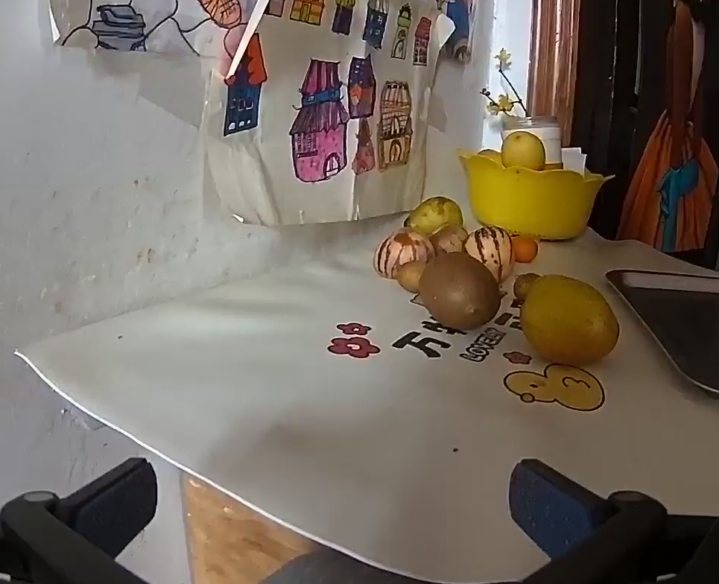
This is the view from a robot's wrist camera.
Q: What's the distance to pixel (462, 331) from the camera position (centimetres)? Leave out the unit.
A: 37.9
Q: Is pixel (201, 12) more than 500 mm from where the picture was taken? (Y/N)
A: N.
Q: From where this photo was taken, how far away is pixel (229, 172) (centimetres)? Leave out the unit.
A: 39.6
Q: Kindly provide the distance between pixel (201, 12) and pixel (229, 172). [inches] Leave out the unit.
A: 4.8
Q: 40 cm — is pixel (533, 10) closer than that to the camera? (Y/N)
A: N.
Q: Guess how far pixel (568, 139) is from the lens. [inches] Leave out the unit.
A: 31.5
